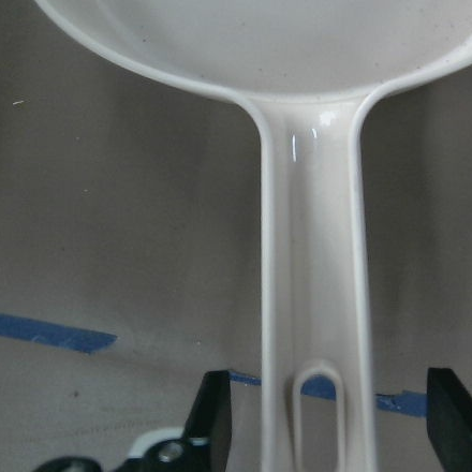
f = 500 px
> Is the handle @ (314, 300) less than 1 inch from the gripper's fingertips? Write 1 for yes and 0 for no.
0
